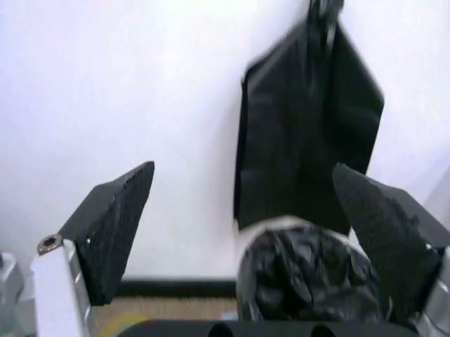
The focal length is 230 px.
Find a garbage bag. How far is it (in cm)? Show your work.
Pixel: (311, 108)
Edge pixels: (241, 110), (379, 121)
Size in pixels = sqrt((379 - 241)^2 + (121 - 110)^2) = 138 px
Real size ≈ 29.1 cm
Distance = focal length * real size / size in pixels = 230 * 29.1 / 138 = 48.5 cm
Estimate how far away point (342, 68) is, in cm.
47.0
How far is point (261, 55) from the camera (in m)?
0.482
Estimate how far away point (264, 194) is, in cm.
54.1
